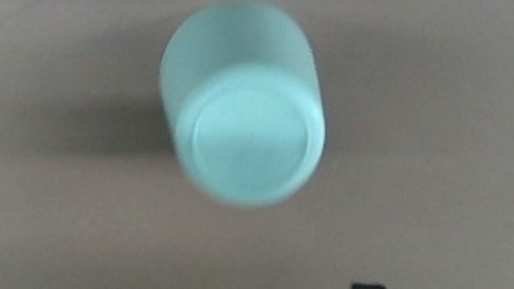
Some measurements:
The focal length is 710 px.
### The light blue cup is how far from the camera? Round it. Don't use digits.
twenty-six centimetres

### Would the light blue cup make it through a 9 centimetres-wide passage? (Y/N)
Y

